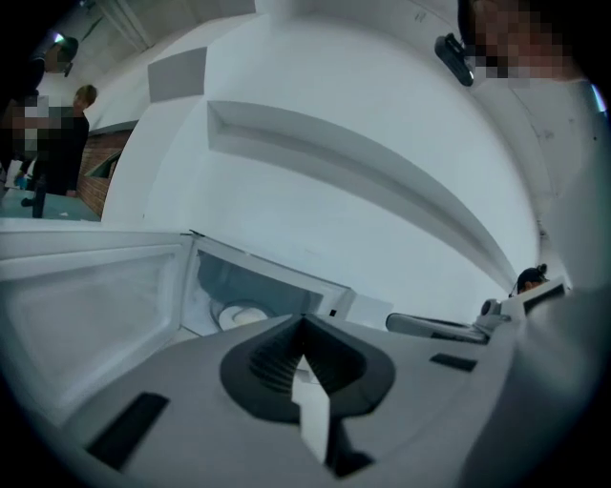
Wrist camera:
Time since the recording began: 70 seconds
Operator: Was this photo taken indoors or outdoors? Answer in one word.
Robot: Indoors
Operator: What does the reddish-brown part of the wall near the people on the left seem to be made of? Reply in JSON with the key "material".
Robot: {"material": "brick"}
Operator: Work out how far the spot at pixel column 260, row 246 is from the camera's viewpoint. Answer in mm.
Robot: Around 550 mm.
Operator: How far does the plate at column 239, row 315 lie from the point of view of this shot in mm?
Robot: Around 329 mm.
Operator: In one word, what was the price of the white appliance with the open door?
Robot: Unknown
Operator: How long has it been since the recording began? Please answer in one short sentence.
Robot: It has been 70 seconds since the recording began.
